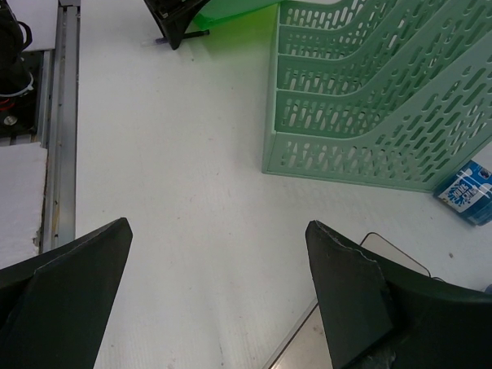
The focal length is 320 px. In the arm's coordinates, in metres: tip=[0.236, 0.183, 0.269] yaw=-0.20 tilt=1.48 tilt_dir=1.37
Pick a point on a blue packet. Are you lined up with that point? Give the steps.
Blue packet: pixel (467, 191)
Spot straight below the gripper: (208, 330)
Error right in the image ≈ 0.333 m
Error up in the image ≈ 0.165 m
Image right, in the arm's axes = (cos(yaw), sin(yaw)) = (cos(-0.20), sin(-0.20)) = (0.980, -0.199)
Image up, in the arm's axes = (-sin(yaw), cos(yaw)) = (0.199, 0.980)
Move = error right × image right + error up × image up = 0.333 × (0.980, -0.199) + 0.165 × (0.199, 0.980) = (0.359, 0.095) m
New position = tip + move = (0.236, 0.183) + (0.359, 0.095) = (0.595, 0.278) m
Length of the move = √(0.359² + 0.095²) = 0.371 m
Lined up (within 0.02 m)? 0.371 ≥ 0.02, so no
